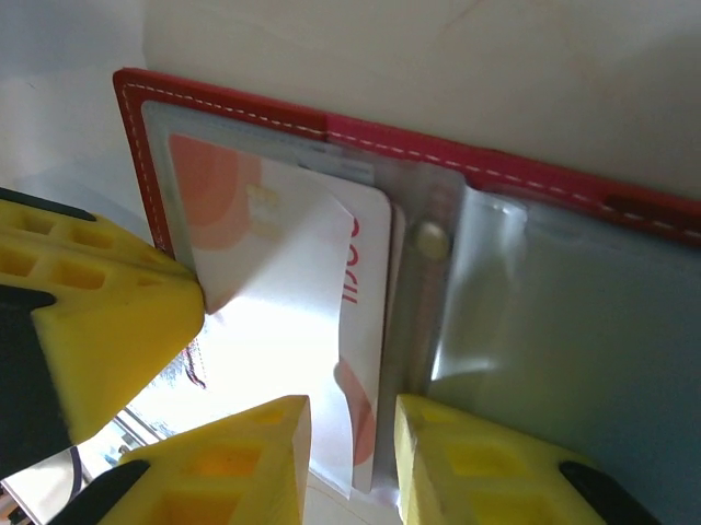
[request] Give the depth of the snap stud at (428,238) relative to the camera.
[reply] Approximately 7.2 cm.
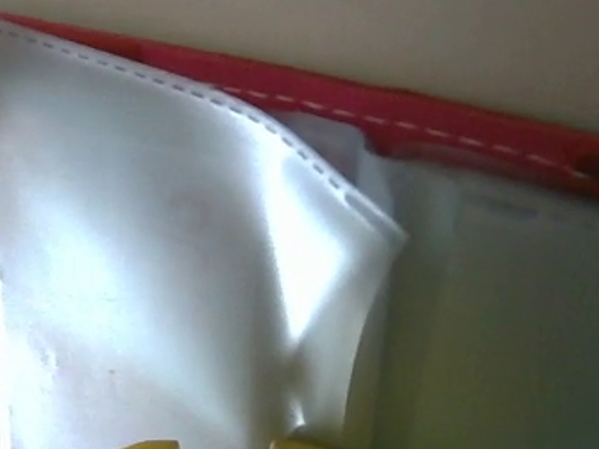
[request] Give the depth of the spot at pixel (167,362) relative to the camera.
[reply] Approximately 9.0 cm.
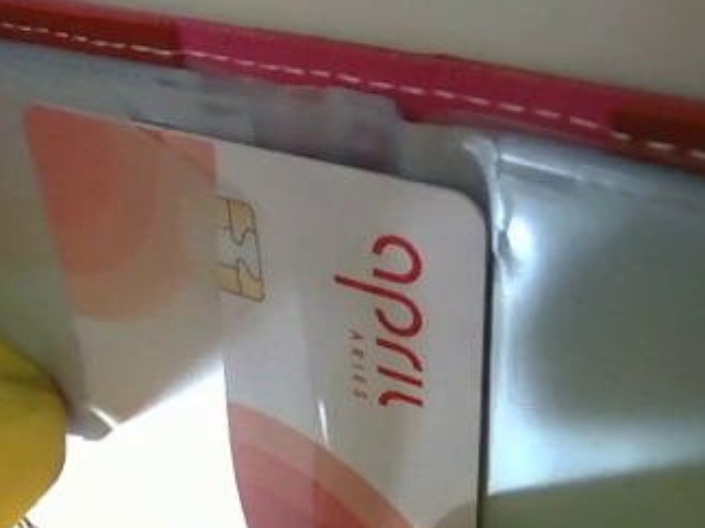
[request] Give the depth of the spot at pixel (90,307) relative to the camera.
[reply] Approximately 11.1 cm.
